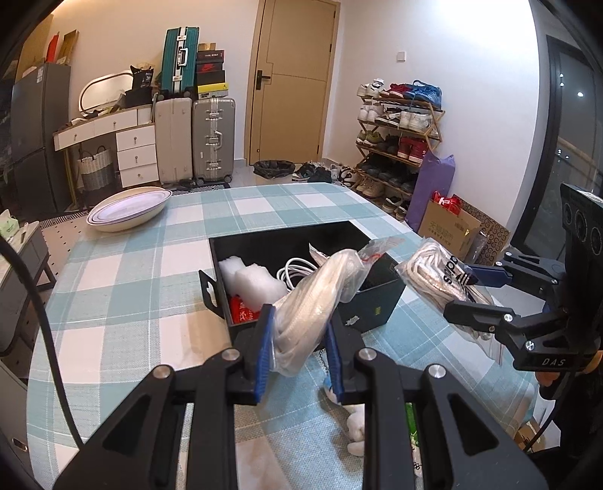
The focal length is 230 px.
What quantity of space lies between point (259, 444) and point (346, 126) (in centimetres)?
258.3

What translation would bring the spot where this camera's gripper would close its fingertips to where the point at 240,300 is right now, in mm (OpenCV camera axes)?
(-60, 16, 93)

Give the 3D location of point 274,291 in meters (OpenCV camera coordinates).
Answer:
(-0.021, 0.034, 0.188)

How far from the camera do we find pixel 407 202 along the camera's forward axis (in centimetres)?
152.3

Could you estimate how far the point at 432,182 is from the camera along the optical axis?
3.955ft

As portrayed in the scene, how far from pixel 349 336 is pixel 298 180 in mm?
1972

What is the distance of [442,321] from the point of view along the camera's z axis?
0.257 m

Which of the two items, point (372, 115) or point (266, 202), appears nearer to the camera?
point (266, 202)

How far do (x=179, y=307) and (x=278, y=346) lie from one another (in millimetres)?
186

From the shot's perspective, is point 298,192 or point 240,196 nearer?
point 240,196

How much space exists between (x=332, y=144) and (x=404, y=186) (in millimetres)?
1354

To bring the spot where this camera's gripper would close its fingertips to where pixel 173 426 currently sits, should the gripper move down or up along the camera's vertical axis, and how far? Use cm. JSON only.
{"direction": "down", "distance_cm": 2.3}

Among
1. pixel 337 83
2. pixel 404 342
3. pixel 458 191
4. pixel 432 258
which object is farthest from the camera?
pixel 337 83

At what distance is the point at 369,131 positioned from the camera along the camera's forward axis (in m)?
1.670

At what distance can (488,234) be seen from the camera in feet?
3.527

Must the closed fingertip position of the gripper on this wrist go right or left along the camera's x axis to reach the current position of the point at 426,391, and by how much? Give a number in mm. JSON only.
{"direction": "right", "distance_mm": 44}

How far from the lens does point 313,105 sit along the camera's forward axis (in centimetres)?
223.1

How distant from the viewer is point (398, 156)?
4.627 ft

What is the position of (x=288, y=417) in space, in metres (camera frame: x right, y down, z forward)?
(-0.010, 0.137, 0.156)

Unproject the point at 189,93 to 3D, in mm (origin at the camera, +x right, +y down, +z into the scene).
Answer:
(-875, -1244, 1362)

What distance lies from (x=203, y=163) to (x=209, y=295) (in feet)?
5.952

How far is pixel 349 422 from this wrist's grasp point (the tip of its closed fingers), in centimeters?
10.0

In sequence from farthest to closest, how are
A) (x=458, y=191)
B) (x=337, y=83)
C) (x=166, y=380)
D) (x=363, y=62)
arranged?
(x=337, y=83)
(x=363, y=62)
(x=458, y=191)
(x=166, y=380)

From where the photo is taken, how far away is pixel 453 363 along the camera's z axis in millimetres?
201

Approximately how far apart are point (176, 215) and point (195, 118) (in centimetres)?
150.7

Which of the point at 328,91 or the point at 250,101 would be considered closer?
the point at 250,101

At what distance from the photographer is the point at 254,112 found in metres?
2.032
